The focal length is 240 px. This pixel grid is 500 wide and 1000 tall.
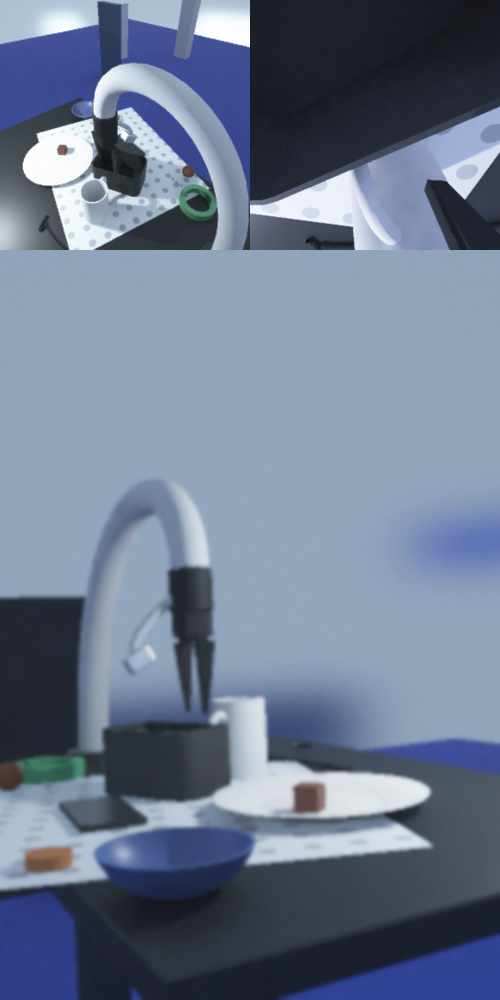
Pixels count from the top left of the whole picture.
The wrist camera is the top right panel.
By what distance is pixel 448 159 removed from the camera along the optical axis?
0.742 ft

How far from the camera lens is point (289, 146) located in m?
0.137

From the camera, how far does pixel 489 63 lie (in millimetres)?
111

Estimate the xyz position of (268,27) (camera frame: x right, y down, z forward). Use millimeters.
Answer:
(-66, -61, 138)

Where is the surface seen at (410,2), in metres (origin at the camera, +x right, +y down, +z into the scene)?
(0.020, -0.072, 0.147)

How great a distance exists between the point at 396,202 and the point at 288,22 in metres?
0.125

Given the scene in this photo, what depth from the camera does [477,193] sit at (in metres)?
0.257

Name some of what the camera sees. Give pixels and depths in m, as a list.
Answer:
- bin (318, 61): 0.156 m
- mug (402, 207): 0.139 m

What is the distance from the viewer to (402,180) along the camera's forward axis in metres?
0.154

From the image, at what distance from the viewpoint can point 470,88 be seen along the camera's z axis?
10.5 centimetres

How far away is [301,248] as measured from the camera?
279mm

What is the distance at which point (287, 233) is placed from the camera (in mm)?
259

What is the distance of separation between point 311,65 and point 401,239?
0.380 ft
